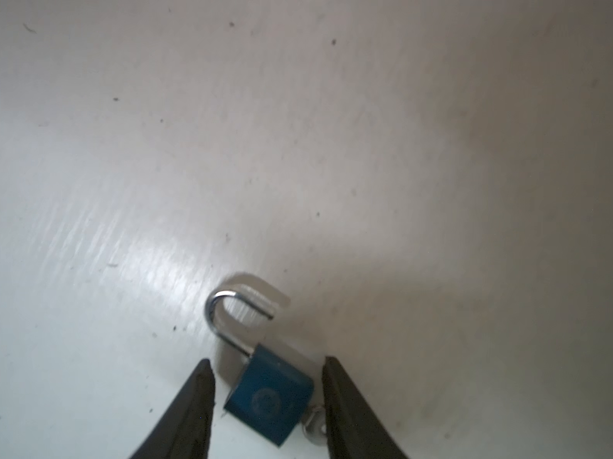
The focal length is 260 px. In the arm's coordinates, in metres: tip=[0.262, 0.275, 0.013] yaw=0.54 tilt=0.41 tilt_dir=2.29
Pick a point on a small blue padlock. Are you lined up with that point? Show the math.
Small blue padlock: pixel (268, 398)
Going straight down, the gripper lands at: (266, 370)
Gap right in the image: about 0.001 m
Gap up in the image: about -0.010 m
Image right, in the arm's axes = (cos(yaw), sin(yaw)) = (cos(0.54), sin(0.54)) = (0.858, 0.514)
Image up, in the arm's axes = (-sin(yaw), cos(yaw)) = (-0.514, 0.858)
Move = gap right * image right + gap up * image up = 0.001 * (0.858, 0.514) + (-0.010) * (-0.514, 0.858) = (0.006, -0.008) m
Target = tip + move = (0.262, 0.275) + (0.006, -0.008) = (0.268, 0.267) m
Length of the move = sqrt(0.006^2 + (-0.008)^2) = 0.010 m
Lined up (within 0.02 m)? 0.010 < 0.02, so yes
